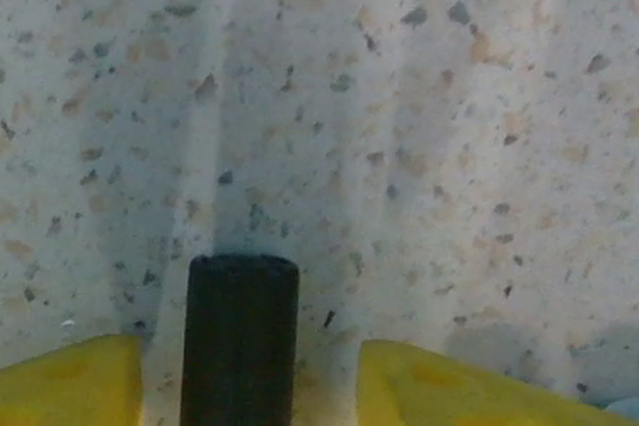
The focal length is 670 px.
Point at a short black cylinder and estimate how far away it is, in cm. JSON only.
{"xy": [244, 297], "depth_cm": 8.5}
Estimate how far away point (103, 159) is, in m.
0.094
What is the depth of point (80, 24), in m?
0.093
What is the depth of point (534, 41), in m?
0.098
